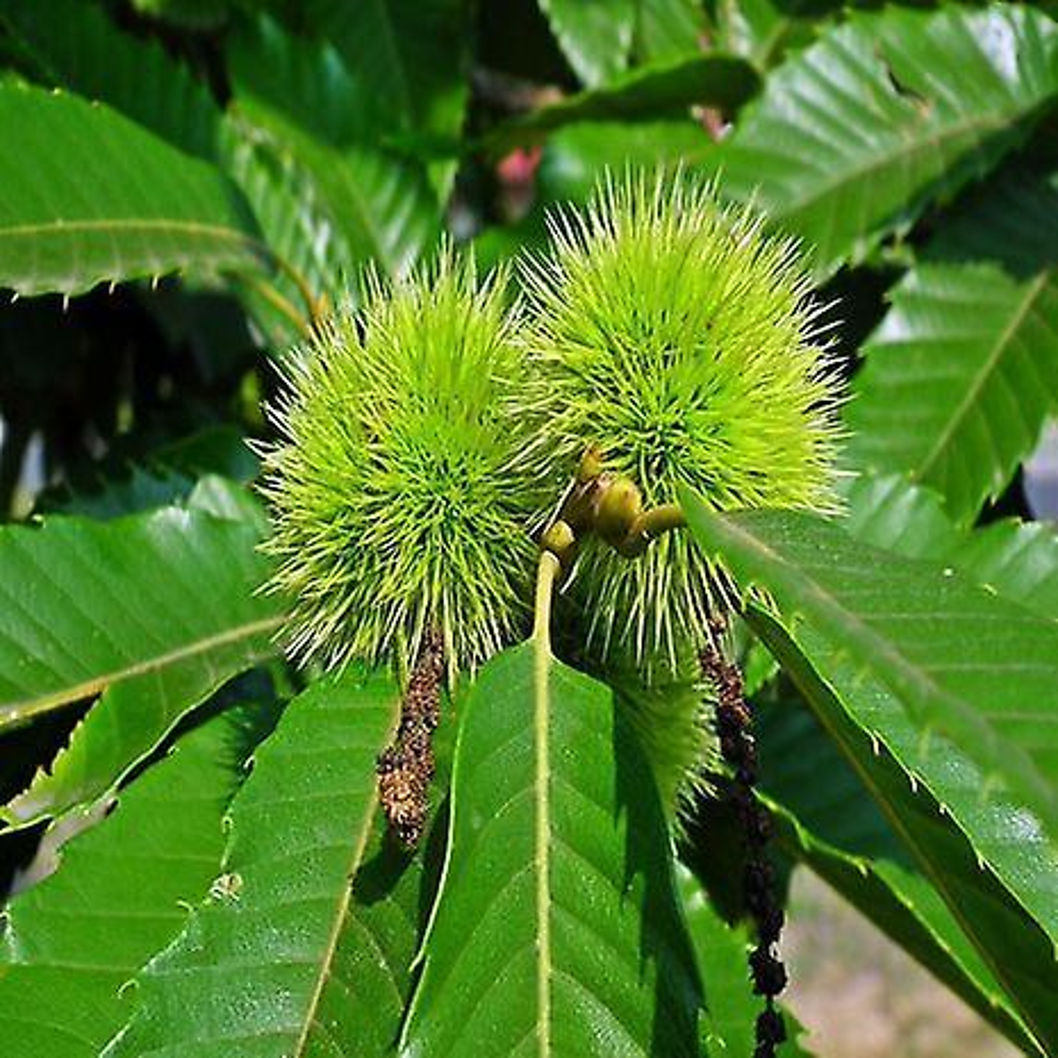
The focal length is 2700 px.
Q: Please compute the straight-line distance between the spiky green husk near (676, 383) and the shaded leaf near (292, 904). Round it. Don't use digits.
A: eleven centimetres
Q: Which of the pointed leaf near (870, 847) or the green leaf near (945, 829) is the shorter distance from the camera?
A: the green leaf
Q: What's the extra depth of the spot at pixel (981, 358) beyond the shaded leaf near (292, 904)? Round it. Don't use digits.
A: sixteen centimetres
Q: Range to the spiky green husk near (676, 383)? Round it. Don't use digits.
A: forty-five centimetres
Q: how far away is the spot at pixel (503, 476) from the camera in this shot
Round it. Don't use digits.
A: forty-six centimetres
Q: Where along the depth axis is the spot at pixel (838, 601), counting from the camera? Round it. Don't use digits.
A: thirty-nine centimetres
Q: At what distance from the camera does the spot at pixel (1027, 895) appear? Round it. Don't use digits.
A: forty-two centimetres
